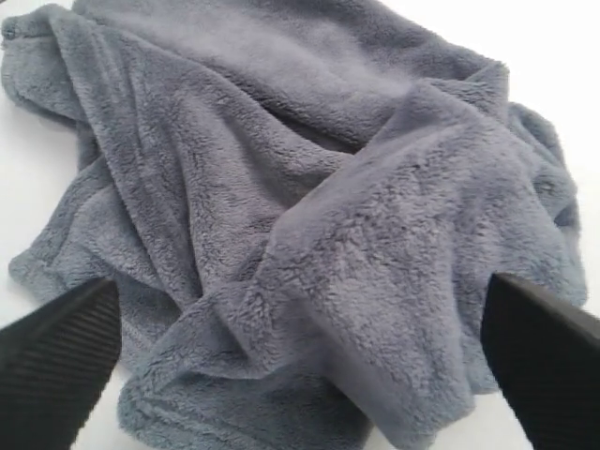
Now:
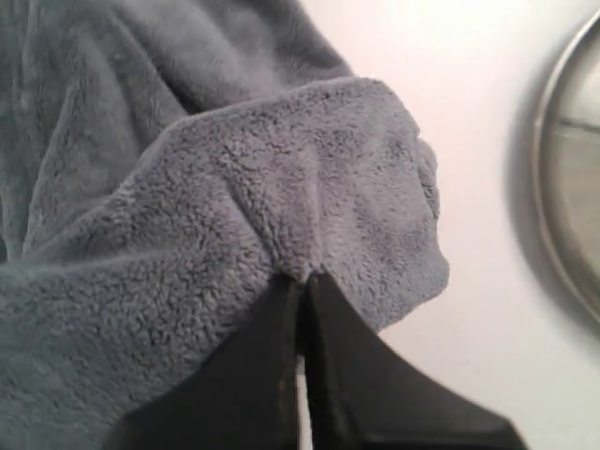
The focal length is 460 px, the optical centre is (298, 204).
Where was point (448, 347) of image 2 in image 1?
out of view
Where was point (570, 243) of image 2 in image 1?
out of view
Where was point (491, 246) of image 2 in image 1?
out of view
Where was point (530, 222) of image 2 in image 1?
out of view
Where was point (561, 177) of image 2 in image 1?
out of view
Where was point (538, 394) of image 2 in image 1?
out of view
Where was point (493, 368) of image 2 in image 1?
out of view
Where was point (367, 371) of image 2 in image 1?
on the gripper
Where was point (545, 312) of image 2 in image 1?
out of view
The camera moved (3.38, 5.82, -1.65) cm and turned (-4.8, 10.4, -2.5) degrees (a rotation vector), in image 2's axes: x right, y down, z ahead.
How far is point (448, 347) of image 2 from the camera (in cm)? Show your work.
Same point in image 1: out of view, so can't triangulate
Depth by eye ≈ 29.0 cm
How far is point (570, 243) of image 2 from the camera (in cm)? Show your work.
Same point in image 1: out of view, so can't triangulate
Depth by eye ≈ 29.7 cm
